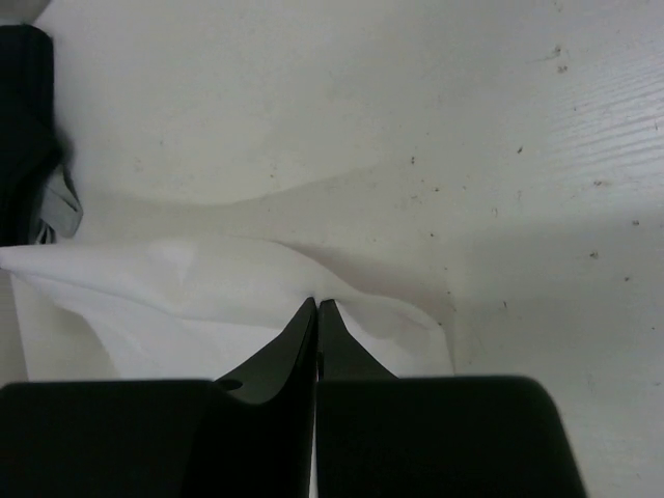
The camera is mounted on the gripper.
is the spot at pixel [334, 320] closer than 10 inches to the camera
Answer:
yes
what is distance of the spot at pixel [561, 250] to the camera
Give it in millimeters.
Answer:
176 millimeters
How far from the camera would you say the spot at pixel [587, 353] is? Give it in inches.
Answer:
6.9 inches
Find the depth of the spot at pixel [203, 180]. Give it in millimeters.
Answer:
315 millimeters
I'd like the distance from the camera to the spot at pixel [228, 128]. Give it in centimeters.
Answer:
29.2 centimeters
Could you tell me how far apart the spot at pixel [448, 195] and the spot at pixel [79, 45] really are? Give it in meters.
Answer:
0.421 meters
